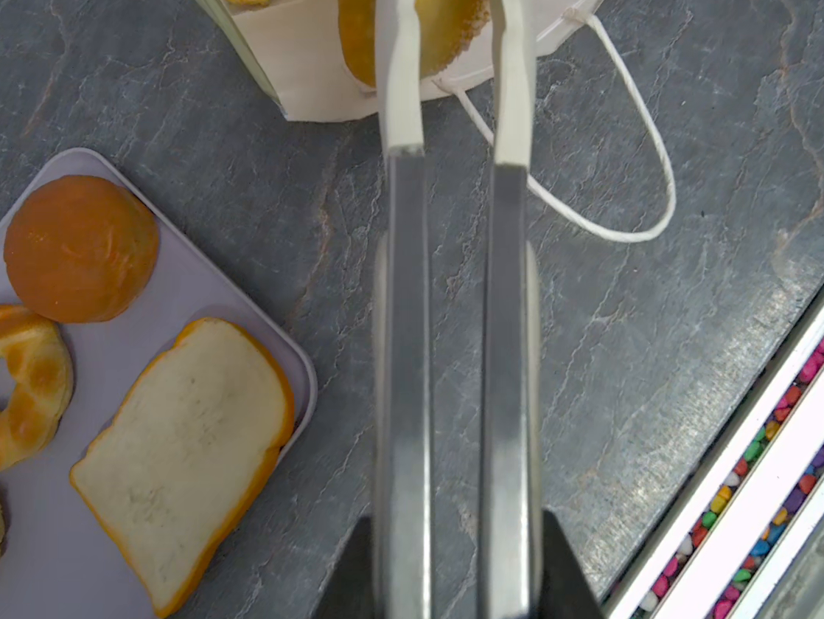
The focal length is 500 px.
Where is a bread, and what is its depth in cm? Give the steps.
Location: (172, 470)
Opposite edges: (119, 547), (263, 350)
Apparent span = sqrt((263 - 119)**2 + (547 - 350)**2) = 244 px
Physical span ~ 14.2 cm
Distance from the camera = focal length * physical span / apparent span = 500 * 14.2 / 244 = 29.1 cm
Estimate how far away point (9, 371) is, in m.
0.356
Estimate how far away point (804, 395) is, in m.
0.287
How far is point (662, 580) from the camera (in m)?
0.281
